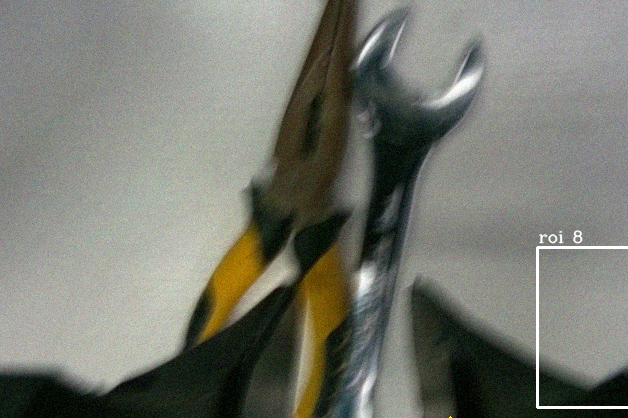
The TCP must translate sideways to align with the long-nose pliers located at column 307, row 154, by fourteen millimetres left.
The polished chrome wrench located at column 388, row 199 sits thirty-two millimetres from the gripper's fingertips.
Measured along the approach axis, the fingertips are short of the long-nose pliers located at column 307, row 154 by thirty millimetres.
